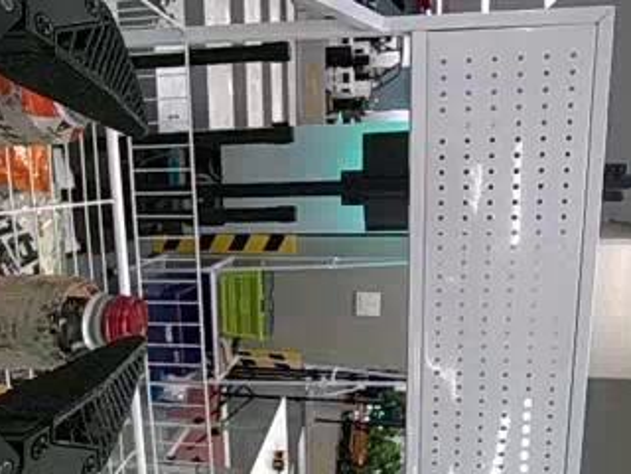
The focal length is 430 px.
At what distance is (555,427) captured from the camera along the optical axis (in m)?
0.476

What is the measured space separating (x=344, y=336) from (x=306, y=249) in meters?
0.488

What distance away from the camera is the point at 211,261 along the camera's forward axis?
2153mm

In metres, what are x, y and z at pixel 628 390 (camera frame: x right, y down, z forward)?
(1.703, 0.834, 2.315)

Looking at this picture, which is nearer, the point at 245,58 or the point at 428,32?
the point at 428,32

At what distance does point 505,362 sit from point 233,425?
163.6 cm

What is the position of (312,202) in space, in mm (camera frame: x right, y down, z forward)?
(-16, -176, 2173)

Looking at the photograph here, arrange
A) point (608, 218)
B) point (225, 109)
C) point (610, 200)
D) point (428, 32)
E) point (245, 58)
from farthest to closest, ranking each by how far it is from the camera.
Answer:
point (608, 218)
point (225, 109)
point (245, 58)
point (610, 200)
point (428, 32)

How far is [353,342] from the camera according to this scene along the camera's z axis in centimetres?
220.7

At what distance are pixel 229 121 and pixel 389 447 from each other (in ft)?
11.056

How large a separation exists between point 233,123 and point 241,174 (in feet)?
1.050

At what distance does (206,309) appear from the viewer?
1.953 m

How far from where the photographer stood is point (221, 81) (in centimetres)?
196.2

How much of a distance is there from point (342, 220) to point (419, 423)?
169.8cm

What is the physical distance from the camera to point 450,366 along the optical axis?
0.479 metres

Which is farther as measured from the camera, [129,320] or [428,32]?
[428,32]

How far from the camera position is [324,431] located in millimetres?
4060

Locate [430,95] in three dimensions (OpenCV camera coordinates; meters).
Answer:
(0.118, -0.145, 0.436)

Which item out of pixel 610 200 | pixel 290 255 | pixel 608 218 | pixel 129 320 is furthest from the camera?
pixel 608 218

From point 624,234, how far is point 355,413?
2.812 m

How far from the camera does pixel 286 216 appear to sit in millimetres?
1696

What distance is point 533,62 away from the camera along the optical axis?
419 millimetres

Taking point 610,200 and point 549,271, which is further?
point 610,200
